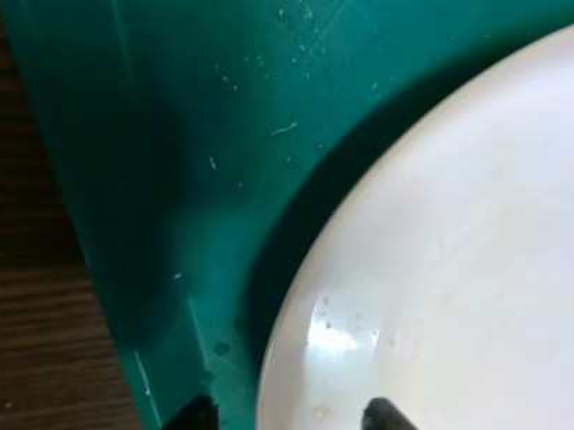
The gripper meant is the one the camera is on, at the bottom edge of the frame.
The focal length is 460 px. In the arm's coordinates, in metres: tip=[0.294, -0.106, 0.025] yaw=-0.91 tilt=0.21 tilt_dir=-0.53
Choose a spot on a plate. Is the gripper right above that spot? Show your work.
Plate: at (512, 299)
Spot straight below the gripper: (268, 353)
Offset right in the picture ~ 0.069 m
Offset up in the picture ~ 0.009 m
Picture right, in the arm's axes = (cos(yaw), sin(yaw)) = (cos(-0.91), sin(-0.91)) = (0.614, -0.790)
Picture up, in the arm's axes = (-sin(yaw), cos(yaw)) = (0.790, 0.614)
Move = offset right * picture right + offset up * picture up = 0.069 * (0.614, -0.790) + 0.009 * (0.790, 0.614) = (0.049, -0.049) m
New position = tip + move = (0.294, -0.106) + (0.049, -0.049) = (0.343, -0.155) m
Distance to move = sqrt(0.049**2 + (-0.049)**2) = 0.069 m
Lined up (within 0.02 m)? 0.069 >= 0.02, so no
